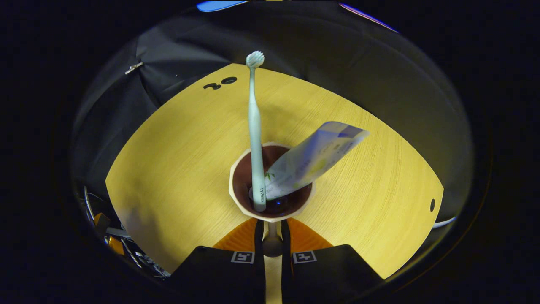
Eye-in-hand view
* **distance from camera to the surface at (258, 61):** 10cm.
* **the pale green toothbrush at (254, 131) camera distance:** 10cm.
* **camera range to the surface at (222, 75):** 40cm.
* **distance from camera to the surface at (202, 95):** 35cm.
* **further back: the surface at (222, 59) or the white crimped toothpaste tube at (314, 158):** The surface at (222, 59).
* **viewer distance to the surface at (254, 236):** 9cm.
